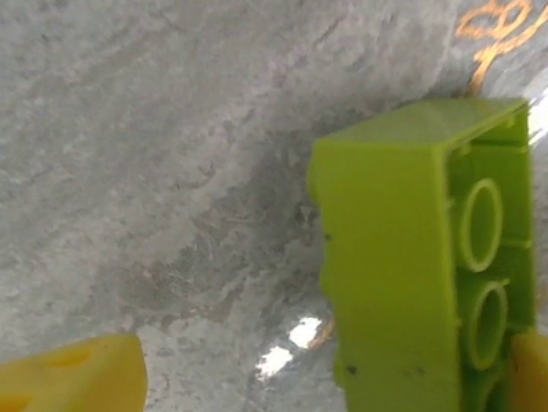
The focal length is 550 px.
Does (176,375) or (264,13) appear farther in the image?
(176,375)

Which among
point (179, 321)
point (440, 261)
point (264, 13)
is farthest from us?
point (179, 321)

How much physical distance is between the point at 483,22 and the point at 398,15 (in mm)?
15

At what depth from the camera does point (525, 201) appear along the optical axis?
86 millimetres

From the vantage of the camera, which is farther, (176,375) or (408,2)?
(176,375)

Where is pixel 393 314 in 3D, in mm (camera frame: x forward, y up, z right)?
(78, -15, 17)

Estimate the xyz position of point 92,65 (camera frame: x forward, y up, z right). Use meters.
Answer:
(0.098, 0.025, -0.032)

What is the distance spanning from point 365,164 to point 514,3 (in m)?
0.043

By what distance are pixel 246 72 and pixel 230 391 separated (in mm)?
65

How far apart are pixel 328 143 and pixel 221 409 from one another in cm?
7.0

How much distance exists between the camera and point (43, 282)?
0.370ft

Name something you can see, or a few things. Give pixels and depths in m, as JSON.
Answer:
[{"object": "green brick", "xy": [422, 286], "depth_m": 0.074}]

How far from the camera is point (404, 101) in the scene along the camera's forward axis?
0.307 ft

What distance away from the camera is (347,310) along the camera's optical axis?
0.267 feet

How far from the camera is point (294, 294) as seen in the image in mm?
108

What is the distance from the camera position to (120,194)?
0.105m

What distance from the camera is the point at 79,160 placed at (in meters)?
0.104

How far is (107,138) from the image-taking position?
102mm
